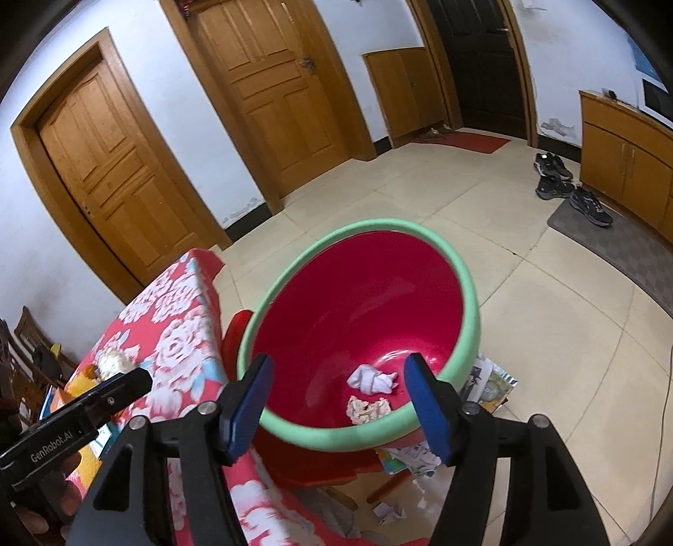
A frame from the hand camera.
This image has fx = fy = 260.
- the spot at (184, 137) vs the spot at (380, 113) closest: the spot at (184, 137)
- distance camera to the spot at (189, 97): 41.1 in
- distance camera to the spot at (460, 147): 63.3 in
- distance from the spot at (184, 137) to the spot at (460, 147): 77.1 in
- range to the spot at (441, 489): 17.3 in
